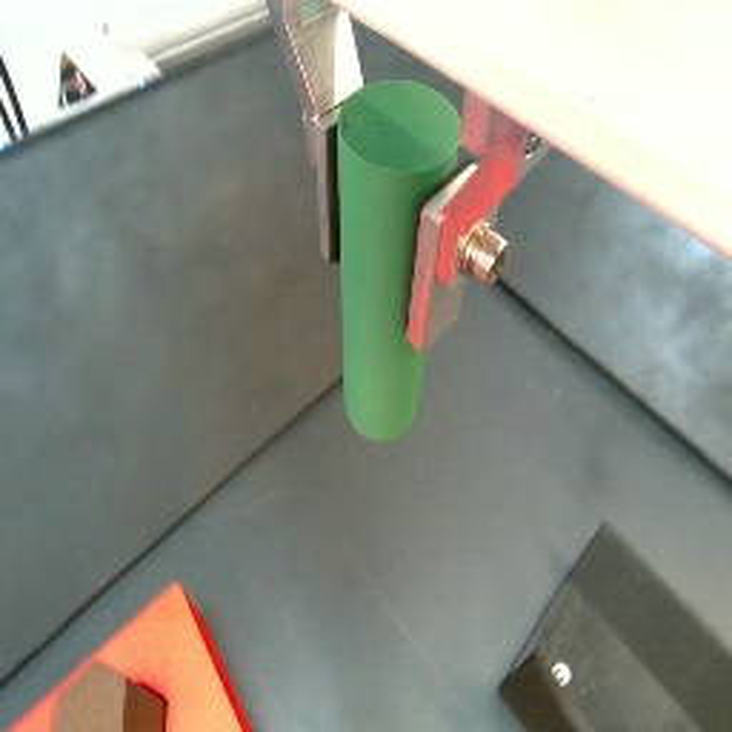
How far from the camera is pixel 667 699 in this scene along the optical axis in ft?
0.902

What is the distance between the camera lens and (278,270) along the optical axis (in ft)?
1.169

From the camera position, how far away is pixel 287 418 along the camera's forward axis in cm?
36.5

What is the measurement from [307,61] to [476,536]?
27.9 cm

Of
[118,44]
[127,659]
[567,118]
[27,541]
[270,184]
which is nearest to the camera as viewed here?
[567,118]

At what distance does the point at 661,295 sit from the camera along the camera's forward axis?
0.373 m

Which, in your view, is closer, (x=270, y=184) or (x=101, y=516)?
(x=101, y=516)

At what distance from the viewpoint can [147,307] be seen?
30.9 cm

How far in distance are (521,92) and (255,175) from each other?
0.990 feet

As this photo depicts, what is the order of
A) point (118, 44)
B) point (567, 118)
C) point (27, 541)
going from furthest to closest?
point (118, 44) > point (27, 541) > point (567, 118)

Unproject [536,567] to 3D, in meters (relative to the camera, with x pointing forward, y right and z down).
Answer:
(0.320, 0.128, 0.107)

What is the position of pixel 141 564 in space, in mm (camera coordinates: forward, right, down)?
(317, -154, 105)

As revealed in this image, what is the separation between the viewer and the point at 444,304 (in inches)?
5.36

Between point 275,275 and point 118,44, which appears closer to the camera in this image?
point 275,275

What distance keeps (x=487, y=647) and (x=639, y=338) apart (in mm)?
238

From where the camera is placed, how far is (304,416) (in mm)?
378

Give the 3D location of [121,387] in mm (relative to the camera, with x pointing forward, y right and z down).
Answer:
(302, -160, 9)

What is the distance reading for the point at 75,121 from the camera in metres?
0.285

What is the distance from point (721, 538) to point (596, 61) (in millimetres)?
377

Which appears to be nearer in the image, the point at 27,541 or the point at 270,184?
the point at 27,541

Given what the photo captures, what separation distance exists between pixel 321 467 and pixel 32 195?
0.236 m

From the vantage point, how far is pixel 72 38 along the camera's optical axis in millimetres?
391
